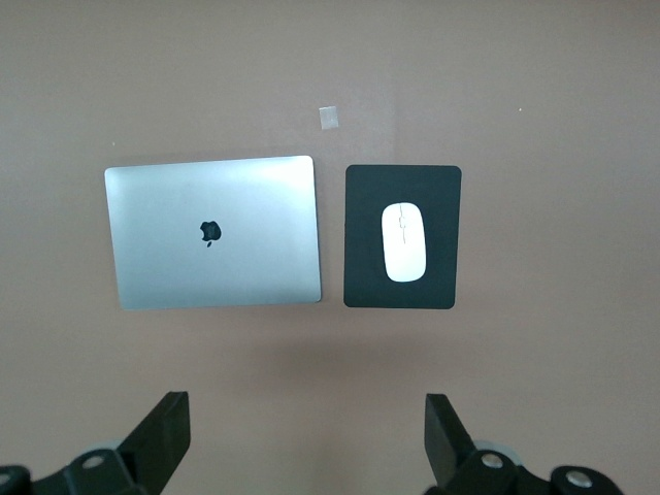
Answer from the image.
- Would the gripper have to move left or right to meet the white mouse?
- My answer: right.
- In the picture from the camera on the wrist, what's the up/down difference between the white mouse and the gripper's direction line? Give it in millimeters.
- Move 39 mm up.
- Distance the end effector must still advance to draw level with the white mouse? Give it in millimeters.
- The white mouse is 413 mm ahead.
